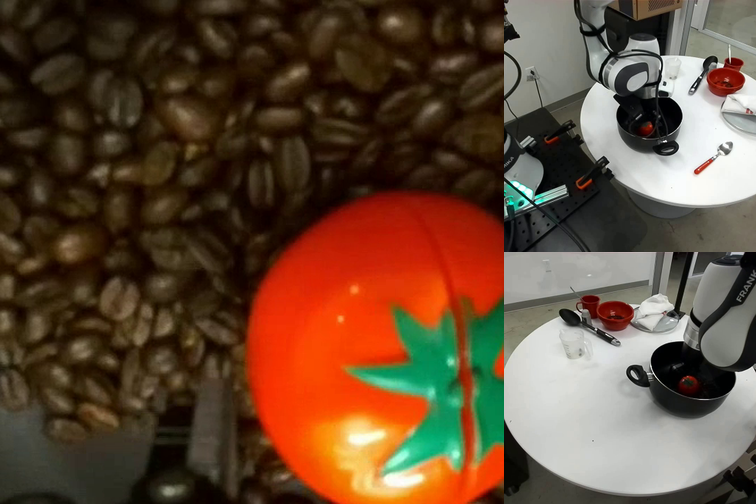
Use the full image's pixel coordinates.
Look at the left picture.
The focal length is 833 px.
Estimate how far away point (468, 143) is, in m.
0.16
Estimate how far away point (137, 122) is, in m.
0.17
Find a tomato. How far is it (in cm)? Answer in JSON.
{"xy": [393, 359], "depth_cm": 13.4}
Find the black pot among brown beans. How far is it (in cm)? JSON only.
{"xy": [177, 121], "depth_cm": 15.9}
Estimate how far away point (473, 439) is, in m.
0.14
